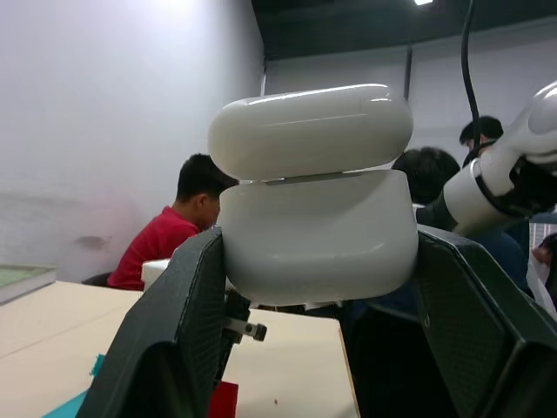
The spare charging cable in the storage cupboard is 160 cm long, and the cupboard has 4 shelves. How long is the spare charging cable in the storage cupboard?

The spare charging cable is 160 cm long.

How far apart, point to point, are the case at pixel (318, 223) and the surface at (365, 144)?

2.3 cm

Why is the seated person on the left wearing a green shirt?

The seated person on the left is actually wearing a red shirt, not a green one.

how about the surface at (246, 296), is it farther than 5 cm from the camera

Yes

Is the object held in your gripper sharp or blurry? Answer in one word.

Sharp

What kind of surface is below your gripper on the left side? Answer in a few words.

A pale, cream-coloured tabletop

